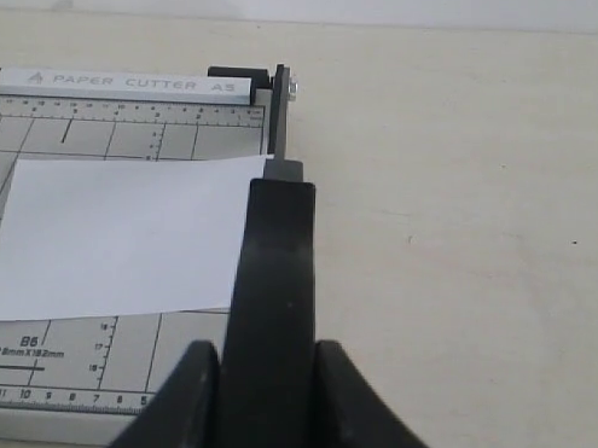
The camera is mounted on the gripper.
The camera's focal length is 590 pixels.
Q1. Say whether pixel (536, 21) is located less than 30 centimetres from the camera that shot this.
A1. No.

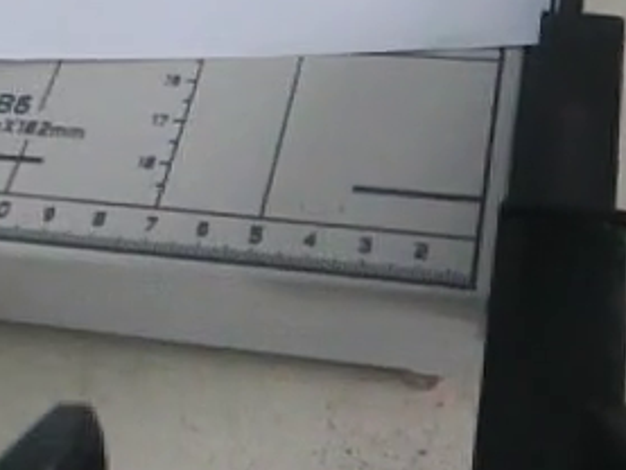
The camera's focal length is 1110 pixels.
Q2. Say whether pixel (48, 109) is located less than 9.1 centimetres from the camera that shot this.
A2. No.

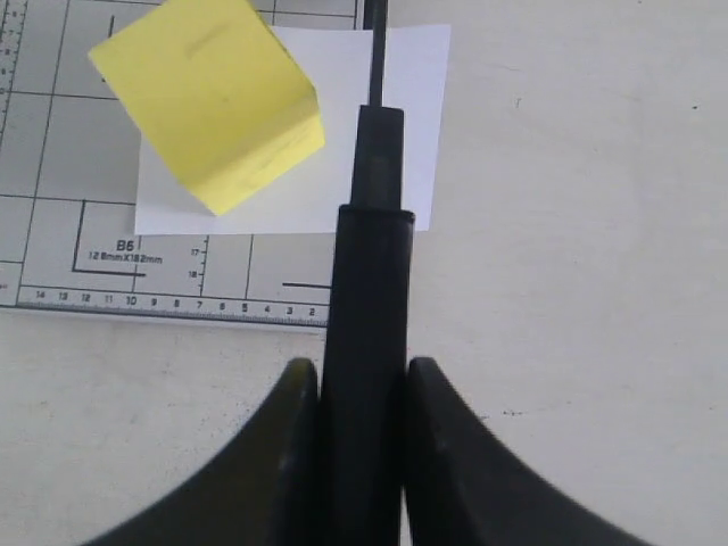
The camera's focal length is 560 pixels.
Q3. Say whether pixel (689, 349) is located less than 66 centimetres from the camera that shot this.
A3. Yes.

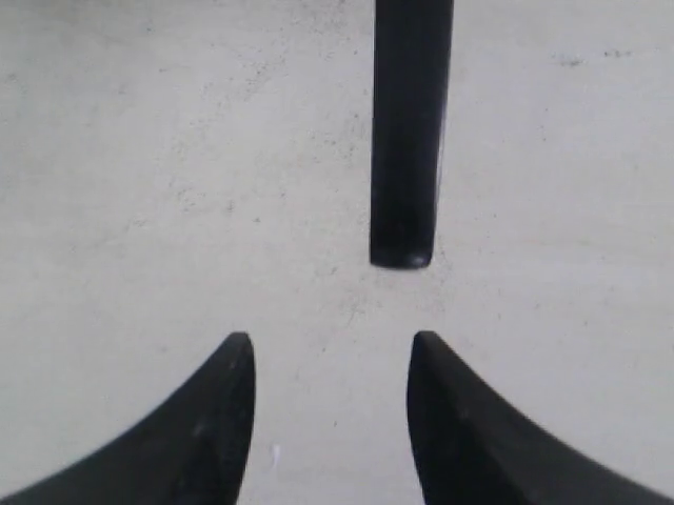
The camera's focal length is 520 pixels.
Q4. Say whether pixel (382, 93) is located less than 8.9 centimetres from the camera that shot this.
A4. No.

